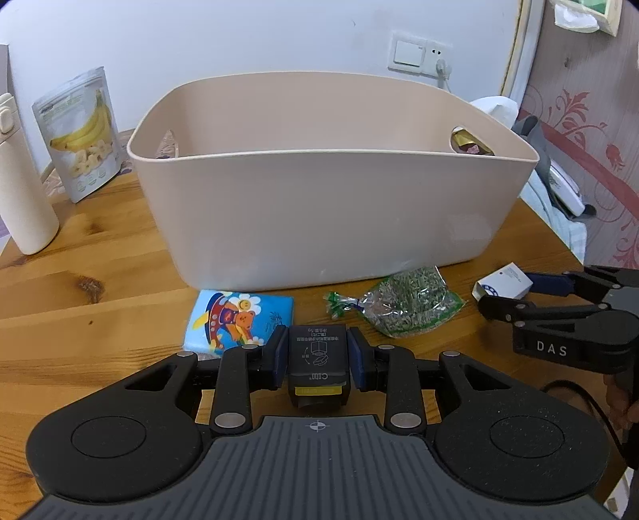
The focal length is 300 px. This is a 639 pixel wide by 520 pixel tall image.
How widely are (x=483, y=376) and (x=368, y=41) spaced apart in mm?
623

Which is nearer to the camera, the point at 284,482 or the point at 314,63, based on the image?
the point at 284,482

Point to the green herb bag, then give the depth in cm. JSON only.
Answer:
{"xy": [403, 306], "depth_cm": 19.2}

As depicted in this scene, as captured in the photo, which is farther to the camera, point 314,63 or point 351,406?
point 314,63

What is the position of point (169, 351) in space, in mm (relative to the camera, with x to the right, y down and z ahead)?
(-101, 60, 179)

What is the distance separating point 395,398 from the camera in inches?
2.78

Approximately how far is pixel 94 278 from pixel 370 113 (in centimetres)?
33.8

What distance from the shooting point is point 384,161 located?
0.446 ft

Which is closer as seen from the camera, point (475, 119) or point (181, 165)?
point (181, 165)

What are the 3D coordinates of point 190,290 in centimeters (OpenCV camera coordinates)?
(-9.8, 2.1, 21.5)

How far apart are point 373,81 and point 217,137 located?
0.18 metres

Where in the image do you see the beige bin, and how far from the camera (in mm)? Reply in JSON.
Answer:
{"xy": [320, 208], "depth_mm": 154}

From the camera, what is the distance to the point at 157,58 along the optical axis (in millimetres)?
377

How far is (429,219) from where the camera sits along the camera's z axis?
0.18 meters

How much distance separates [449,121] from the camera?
0.29 m

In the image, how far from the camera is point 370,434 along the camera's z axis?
0.185 ft

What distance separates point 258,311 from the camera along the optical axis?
18.2cm

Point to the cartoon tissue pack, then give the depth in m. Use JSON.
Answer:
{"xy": [236, 318], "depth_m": 0.176}

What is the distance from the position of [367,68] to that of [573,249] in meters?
0.58

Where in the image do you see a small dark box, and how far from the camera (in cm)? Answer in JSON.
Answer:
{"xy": [318, 362], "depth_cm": 12.6}

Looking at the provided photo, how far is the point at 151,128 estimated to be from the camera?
0.568 feet
